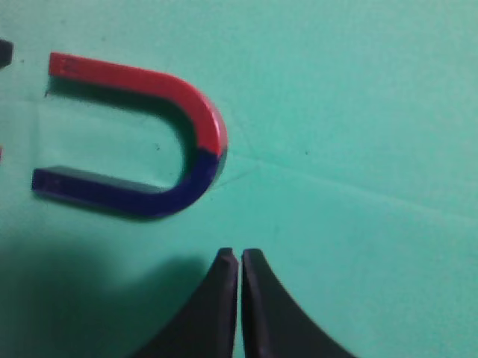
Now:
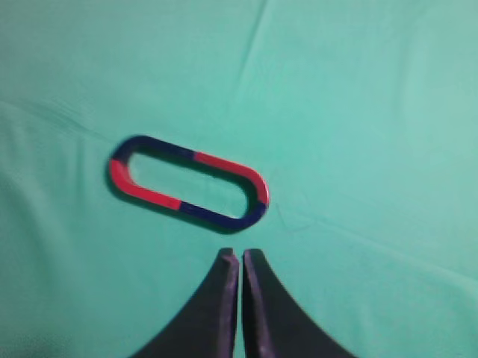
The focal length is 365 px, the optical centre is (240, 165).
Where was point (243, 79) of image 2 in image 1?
out of view
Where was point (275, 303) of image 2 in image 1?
on the gripper
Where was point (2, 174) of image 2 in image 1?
out of view
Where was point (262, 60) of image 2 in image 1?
out of view
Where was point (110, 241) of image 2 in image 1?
out of view
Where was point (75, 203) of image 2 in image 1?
out of view
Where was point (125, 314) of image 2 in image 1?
out of view
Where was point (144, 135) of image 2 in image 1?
out of view
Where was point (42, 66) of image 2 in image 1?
out of view
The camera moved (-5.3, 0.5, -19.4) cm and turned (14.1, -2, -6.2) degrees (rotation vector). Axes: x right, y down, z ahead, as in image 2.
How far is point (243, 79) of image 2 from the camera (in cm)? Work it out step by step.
In image 1: out of view, so can't triangulate
Depth by eye: about 43.6 cm
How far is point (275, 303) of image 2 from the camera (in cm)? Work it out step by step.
In image 1: it moves with the camera, so can't triangulate
Depth by eye: about 8.2 cm
